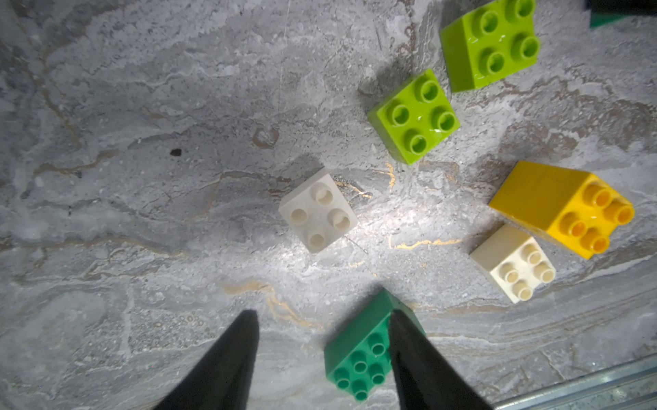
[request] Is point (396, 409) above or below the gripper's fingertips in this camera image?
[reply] below
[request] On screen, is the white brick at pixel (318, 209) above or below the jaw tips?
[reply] above
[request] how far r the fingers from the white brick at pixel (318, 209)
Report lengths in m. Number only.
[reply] 0.050
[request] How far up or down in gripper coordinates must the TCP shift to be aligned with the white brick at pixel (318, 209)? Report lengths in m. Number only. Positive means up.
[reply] 0.029
